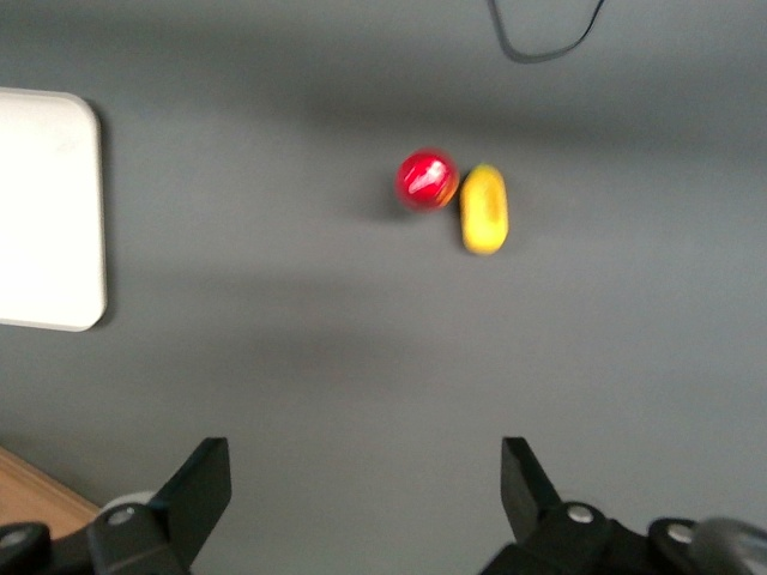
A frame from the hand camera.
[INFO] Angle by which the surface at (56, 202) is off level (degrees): 1
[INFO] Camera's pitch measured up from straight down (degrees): 12
